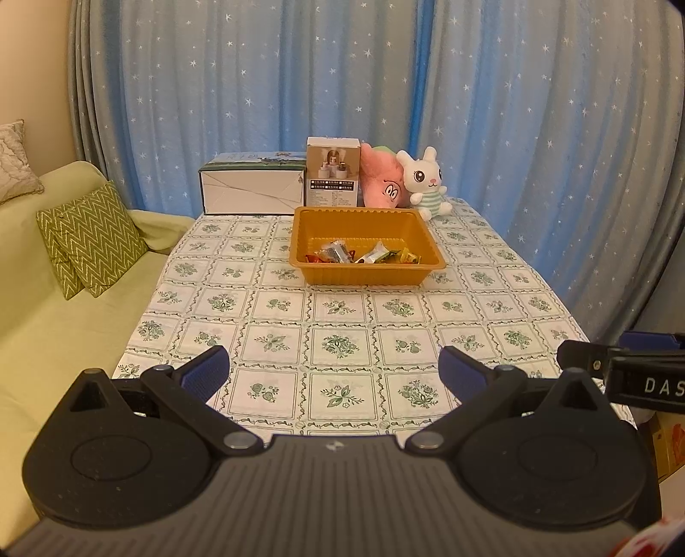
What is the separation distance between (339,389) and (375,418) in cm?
6.2

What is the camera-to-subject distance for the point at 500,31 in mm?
696

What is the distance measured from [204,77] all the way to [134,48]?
0.43 m

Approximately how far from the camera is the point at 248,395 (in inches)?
14.95

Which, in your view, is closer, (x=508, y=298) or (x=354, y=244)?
(x=508, y=298)

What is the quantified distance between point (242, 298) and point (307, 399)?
0.23 meters

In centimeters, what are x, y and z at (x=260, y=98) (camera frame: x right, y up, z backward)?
(-25.6, 59.5, -97.2)

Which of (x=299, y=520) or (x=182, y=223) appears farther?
(x=182, y=223)

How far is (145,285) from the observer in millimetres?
1077

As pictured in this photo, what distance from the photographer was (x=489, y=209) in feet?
3.44

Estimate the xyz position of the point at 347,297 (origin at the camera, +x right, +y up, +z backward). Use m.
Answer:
(0.023, -0.047, -0.556)

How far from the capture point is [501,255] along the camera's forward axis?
693mm

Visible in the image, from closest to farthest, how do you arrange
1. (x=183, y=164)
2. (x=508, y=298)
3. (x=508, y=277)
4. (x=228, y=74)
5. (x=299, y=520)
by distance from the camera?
(x=299, y=520), (x=508, y=298), (x=508, y=277), (x=228, y=74), (x=183, y=164)

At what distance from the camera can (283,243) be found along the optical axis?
27.35 inches

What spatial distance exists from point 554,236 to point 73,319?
183.3 cm

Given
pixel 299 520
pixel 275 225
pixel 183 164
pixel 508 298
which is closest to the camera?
pixel 299 520

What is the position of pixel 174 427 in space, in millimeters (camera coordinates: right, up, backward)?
(-36, -35, -59)

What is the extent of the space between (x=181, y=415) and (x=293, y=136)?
3.727 ft

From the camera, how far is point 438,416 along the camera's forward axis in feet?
1.19

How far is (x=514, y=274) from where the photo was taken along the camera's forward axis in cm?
63.5

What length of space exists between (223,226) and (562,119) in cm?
108.7

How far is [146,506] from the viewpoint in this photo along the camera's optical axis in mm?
36

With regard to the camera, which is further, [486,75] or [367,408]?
[486,75]
